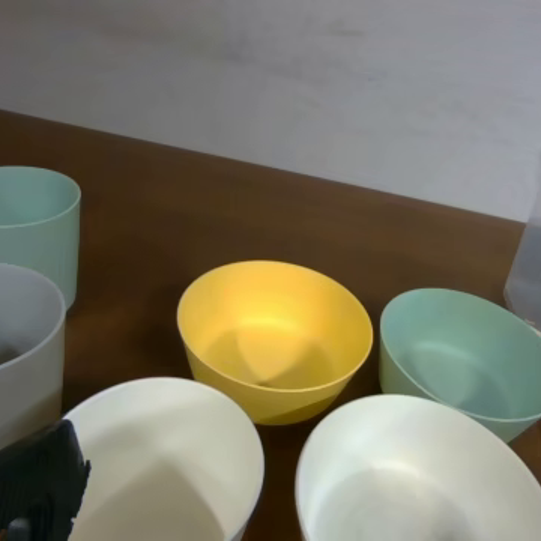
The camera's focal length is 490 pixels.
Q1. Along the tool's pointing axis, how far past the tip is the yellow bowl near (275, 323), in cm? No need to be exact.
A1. 24 centimeters

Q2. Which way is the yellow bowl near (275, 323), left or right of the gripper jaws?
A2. Left

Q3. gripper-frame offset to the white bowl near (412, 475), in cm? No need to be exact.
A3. 5 centimeters to the right, then 15 centimeters down, then 12 centimeters forward

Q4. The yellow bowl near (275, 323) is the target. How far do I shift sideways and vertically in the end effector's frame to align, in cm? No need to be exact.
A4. 3 centimeters to the left, then 12 centimeters down

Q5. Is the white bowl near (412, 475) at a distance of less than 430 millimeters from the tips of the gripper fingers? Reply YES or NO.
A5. YES

